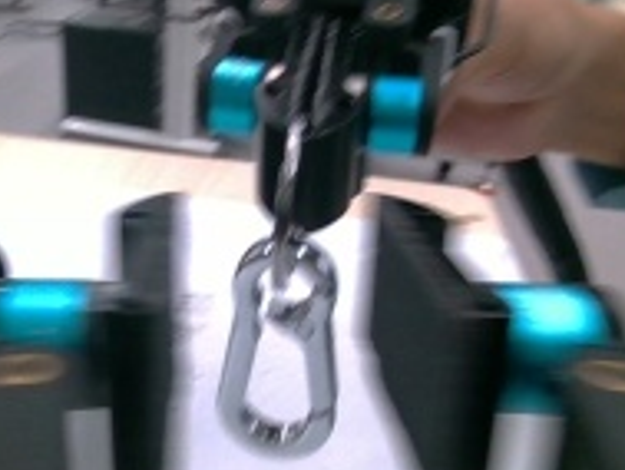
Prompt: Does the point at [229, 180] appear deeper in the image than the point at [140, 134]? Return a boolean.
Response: False

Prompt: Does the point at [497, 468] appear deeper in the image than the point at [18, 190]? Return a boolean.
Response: False

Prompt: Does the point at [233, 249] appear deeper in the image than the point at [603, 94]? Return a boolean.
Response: True

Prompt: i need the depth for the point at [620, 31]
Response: 251 millimeters

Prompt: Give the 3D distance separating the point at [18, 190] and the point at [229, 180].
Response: 168 millimeters

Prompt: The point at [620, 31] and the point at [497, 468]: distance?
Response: 207 millimeters

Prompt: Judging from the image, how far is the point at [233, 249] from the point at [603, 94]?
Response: 280 millimeters

